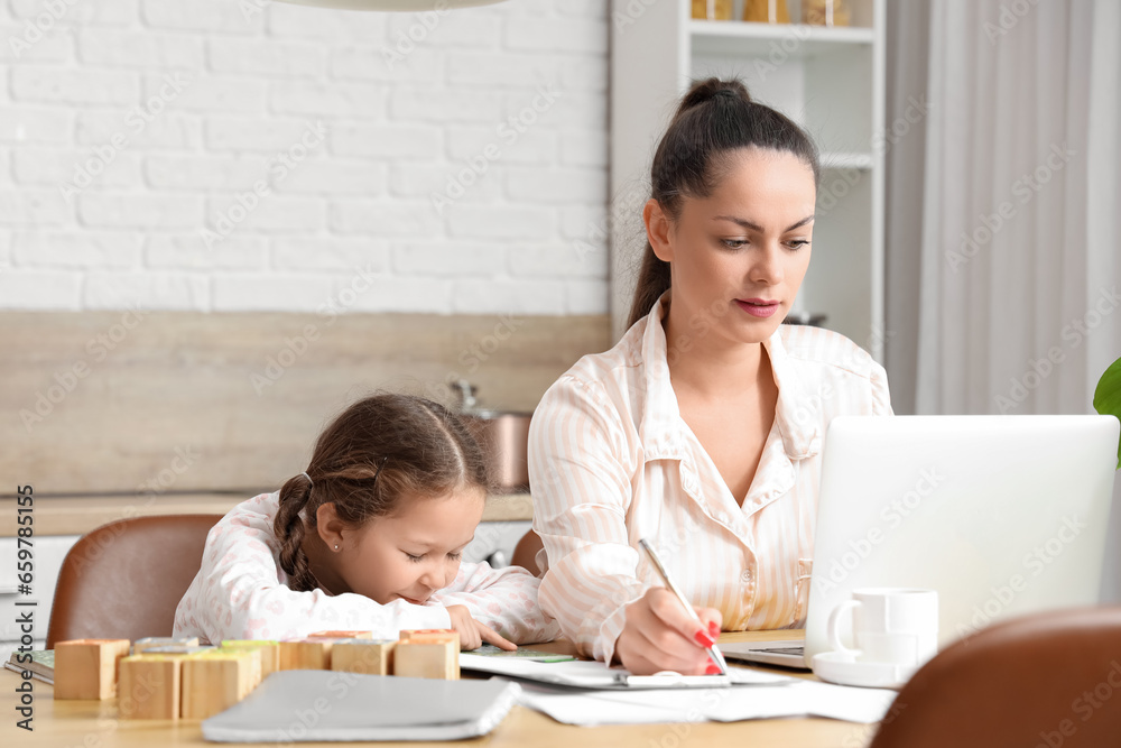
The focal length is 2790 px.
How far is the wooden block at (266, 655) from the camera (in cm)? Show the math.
Endpoints: (220, 646), (280, 648)
Actual size ≈ 5.4 cm
Size in pixels = √((280 − 220)² + (648 − 646)²) = 60 px
Depth = focal length × actual size ÷ size in pixels = 2790 × 5.4 ÷ 60 = 251.1 cm
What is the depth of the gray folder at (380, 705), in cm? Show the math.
Endpoints: (205, 719), (502, 717)
Actual size ≈ 25.3 cm
Size in pixels = √((502 − 205)² + (719 − 717)²) = 297 px
Depth = focal length × actual size ÷ size in pixels = 2790 × 25.3 ÷ 297 = 237.7 cm
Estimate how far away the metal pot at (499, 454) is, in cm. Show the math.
Endpoints: (497, 411), (497, 493)
Actual size ≈ 12.8 cm
Size in pixels = 493 − 411 = 82 px
Depth = focal length × actual size ÷ size in pixels = 2790 × 12.8 ÷ 82 = 435.5 cm
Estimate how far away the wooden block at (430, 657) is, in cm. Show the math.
Endpoints: (393, 657), (458, 657)
Actual size ≈ 5.9 cm
Size in pixels = 458 − 393 = 65 px
Depth = focal length × actual size ÷ size in pixels = 2790 × 5.9 ÷ 65 = 253.2 cm
